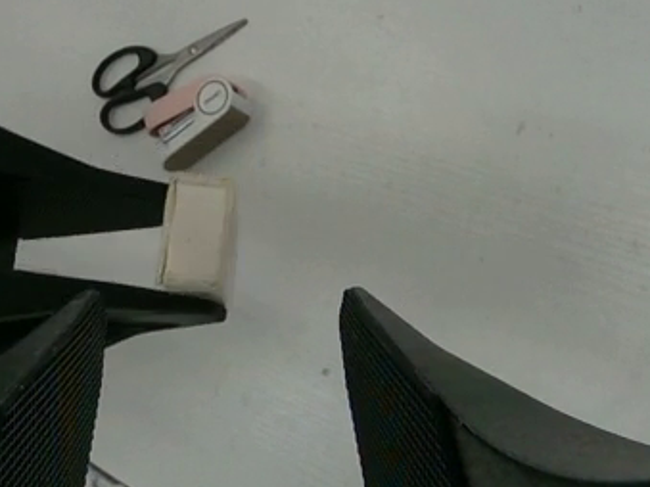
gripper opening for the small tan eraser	0.7 inches
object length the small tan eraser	1.2 inches
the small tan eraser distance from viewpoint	7.8 inches
